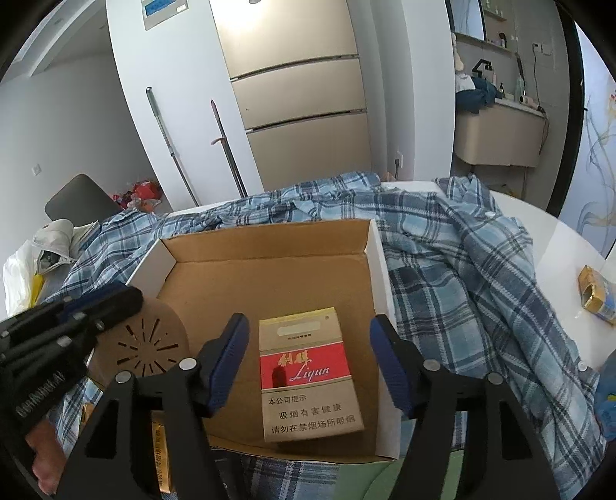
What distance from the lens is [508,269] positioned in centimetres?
12.9

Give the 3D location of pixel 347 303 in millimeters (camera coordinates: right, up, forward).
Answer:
(33, -37, 187)

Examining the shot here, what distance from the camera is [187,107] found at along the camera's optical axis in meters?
1.152

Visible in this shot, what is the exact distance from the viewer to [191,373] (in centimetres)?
6.8

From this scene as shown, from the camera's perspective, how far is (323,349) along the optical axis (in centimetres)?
13.9

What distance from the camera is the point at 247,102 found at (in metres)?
0.794

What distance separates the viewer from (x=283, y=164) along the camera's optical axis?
995mm

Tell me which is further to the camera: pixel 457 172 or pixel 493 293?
pixel 457 172

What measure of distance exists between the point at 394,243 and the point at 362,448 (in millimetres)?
182

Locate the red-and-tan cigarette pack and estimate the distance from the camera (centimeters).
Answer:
(308,375), 12.7 centimeters

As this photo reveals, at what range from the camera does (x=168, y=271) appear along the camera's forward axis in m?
0.248

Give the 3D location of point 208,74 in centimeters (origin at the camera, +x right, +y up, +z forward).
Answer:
(-59.8, 110.2, 102.0)

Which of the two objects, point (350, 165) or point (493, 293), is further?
point (350, 165)

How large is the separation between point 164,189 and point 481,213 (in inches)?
76.50

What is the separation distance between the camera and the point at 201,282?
23.2 centimetres

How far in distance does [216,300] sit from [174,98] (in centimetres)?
158.3

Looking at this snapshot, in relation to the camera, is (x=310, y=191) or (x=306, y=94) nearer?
(x=310, y=191)

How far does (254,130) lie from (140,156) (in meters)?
2.664
